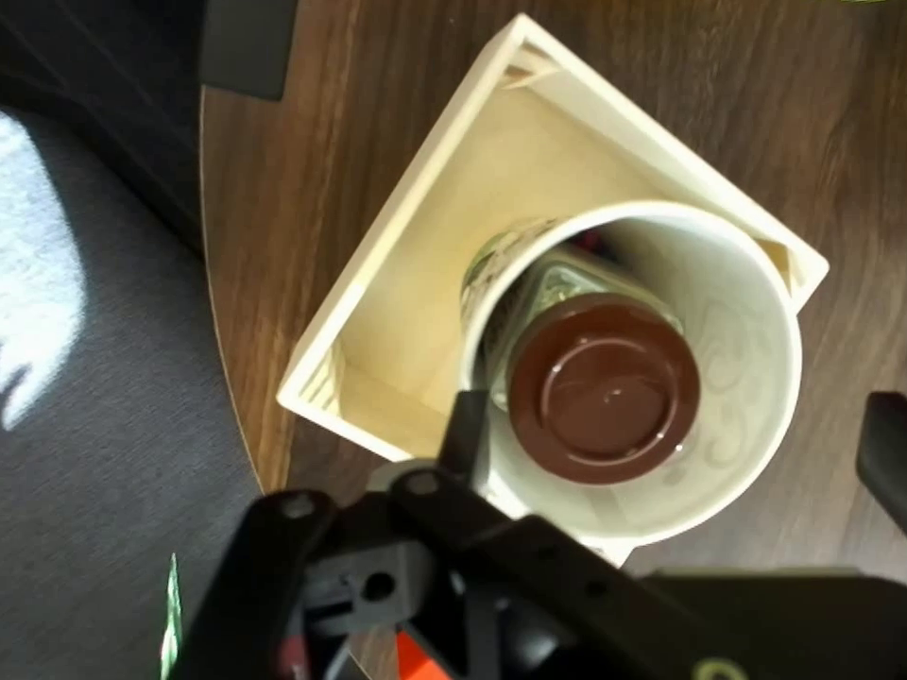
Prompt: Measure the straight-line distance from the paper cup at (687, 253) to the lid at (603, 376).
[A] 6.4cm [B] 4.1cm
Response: [A] 6.4cm

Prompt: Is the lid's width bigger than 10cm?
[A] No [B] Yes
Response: [A] No

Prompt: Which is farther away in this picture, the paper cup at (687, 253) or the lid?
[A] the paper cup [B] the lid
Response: [A] the paper cup

